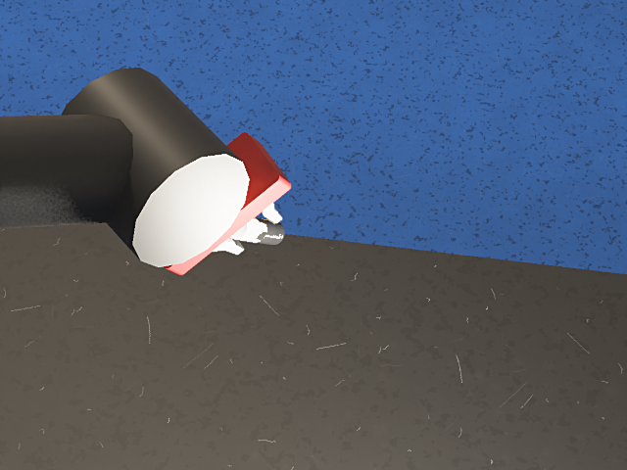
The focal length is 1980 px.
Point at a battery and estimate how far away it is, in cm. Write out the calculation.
Location: (261, 232)
Edge pixels: (256, 242), (260, 218)
Apparent span = √((260 − 256)² + (242 − 218)²) = 24 px
Physical span ≈ 1.8 cm
Depth = focal length × physical span ÷ apparent span = 1980 × 1.8 ÷ 24 = 148.5 cm
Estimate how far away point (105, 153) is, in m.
1.186
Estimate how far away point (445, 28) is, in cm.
320.0
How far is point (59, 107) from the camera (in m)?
3.082
